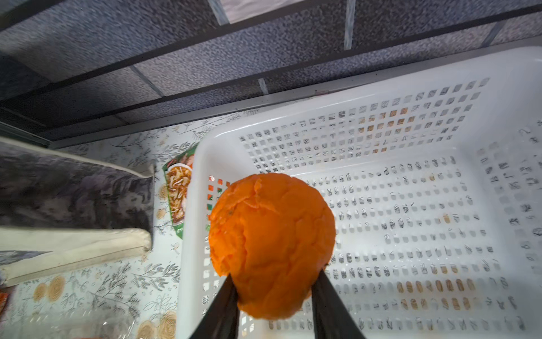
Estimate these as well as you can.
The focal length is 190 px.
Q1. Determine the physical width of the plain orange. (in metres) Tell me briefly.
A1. Something like 0.058 metres.

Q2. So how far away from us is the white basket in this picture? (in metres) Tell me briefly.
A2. Approximately 0.252 metres.

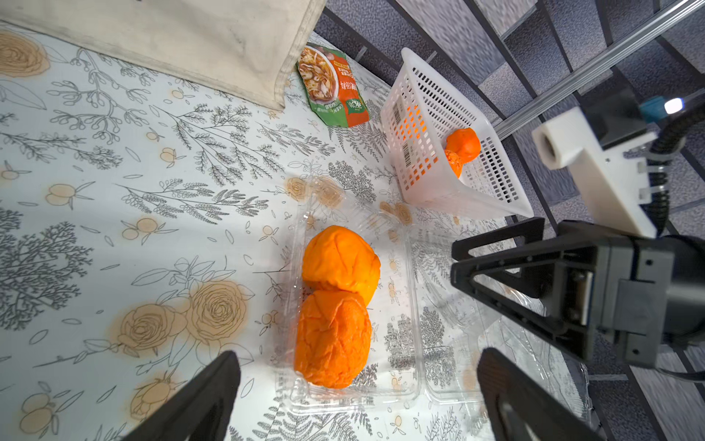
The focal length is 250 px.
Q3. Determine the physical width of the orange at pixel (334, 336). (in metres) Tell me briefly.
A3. Something like 0.058 metres.

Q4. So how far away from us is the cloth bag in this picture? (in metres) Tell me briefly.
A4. Approximately 0.251 metres.

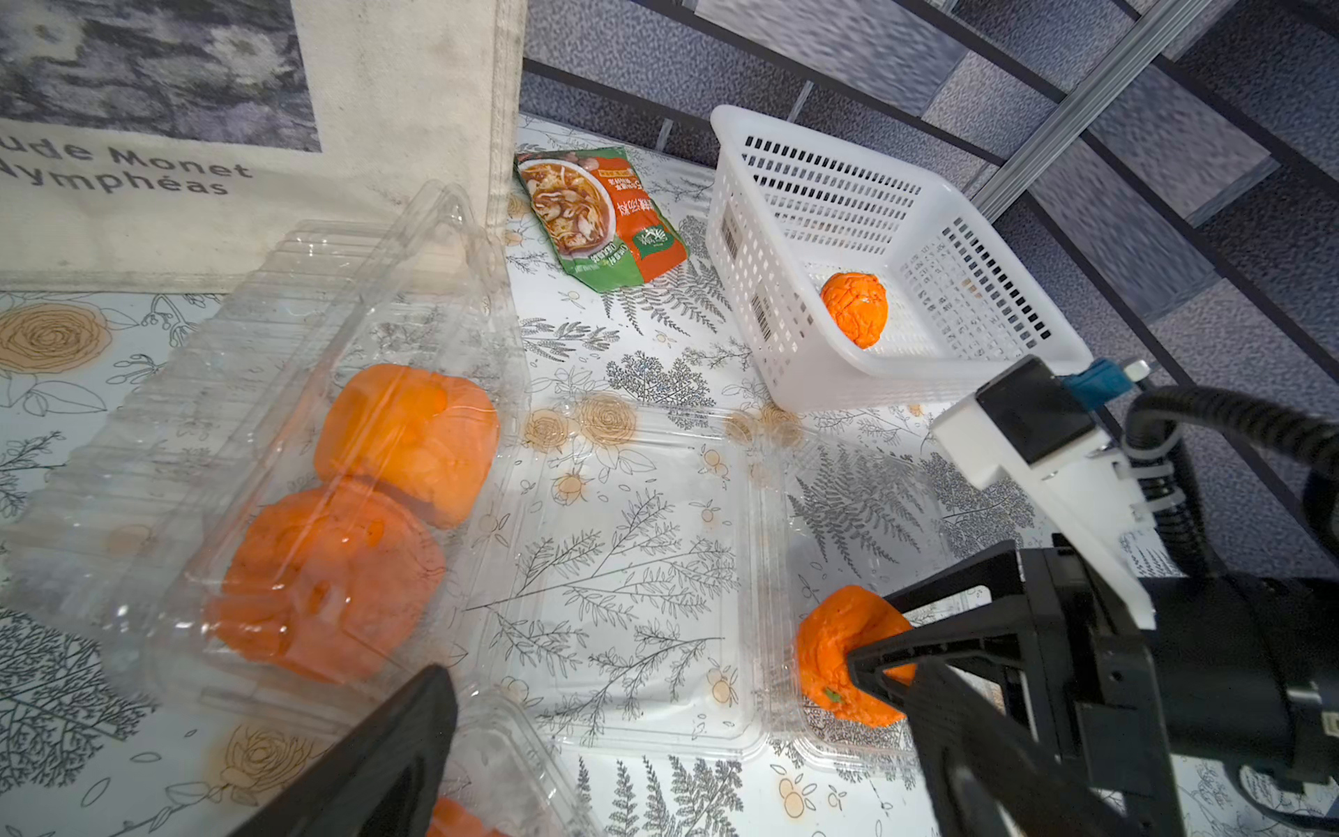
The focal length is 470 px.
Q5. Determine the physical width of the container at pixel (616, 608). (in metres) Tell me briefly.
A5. Something like 0.159 metres.

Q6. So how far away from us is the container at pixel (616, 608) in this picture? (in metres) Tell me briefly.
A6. Approximately 0.250 metres.

